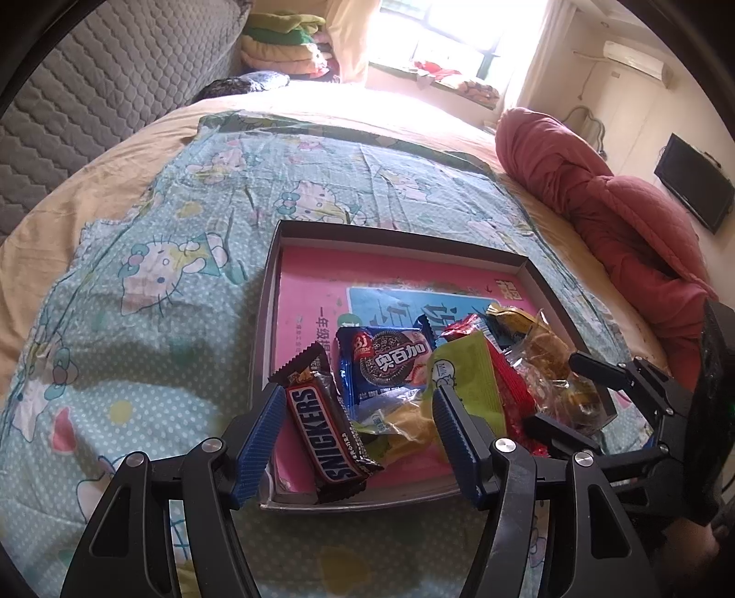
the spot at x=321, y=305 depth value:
8.6 inches
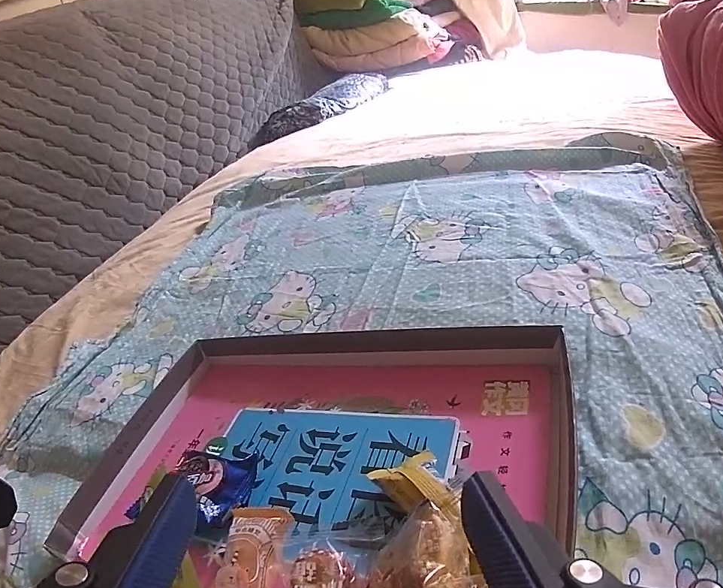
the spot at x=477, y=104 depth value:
37.4 inches
